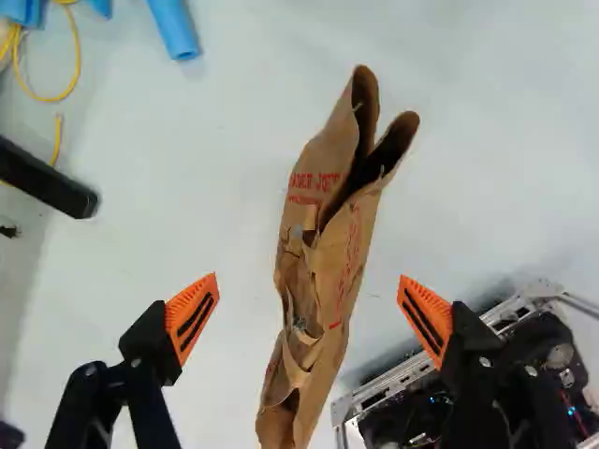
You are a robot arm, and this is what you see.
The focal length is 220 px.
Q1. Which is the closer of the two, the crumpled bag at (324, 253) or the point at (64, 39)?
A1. Pretty sure it's the crumpled bag at (324, 253).

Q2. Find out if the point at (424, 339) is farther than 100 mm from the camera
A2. Yes

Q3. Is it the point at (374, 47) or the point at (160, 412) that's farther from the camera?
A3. The point at (374, 47) is the more distant one.

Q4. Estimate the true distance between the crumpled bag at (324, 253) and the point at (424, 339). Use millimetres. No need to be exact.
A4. It comes to 92 mm.

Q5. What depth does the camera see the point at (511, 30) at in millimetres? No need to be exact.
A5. 430 mm.

